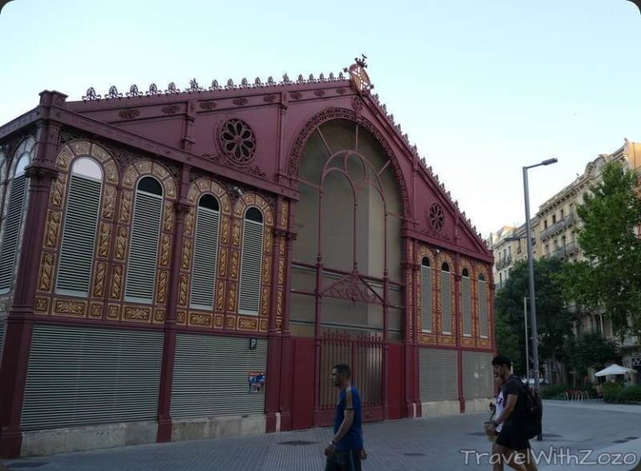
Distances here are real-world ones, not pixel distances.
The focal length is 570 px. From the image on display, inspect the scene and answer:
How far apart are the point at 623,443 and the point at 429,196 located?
12664 millimetres

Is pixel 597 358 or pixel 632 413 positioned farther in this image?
pixel 597 358

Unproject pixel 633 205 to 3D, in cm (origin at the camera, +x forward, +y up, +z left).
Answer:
(3572, 188, -1953)

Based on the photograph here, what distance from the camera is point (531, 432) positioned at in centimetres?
756

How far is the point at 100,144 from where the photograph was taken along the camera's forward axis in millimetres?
13695

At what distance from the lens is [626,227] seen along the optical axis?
35125 millimetres

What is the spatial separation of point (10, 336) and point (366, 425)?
11672mm

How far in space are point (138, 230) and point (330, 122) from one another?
9.44 m

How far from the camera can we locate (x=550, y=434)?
56.3 ft

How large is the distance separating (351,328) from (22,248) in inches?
454

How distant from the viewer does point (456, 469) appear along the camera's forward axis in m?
10.9

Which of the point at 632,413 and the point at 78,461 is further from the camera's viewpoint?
the point at 632,413

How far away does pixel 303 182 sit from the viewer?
63.0ft

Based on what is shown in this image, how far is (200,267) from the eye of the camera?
15.3 meters

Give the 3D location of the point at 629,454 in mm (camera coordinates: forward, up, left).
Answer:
(11883, -4562, -6427)

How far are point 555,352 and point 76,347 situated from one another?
49.4 meters

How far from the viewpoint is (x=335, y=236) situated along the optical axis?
2102 cm

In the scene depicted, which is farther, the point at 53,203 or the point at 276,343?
the point at 276,343

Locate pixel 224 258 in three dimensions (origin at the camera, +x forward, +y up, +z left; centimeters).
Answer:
(1595, -63, 267)

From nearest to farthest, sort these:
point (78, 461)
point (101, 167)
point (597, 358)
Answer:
point (78, 461) → point (101, 167) → point (597, 358)

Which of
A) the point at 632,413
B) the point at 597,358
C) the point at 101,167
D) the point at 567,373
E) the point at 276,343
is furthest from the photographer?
the point at 567,373

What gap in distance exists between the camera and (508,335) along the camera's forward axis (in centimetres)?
5322

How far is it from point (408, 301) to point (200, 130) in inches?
423
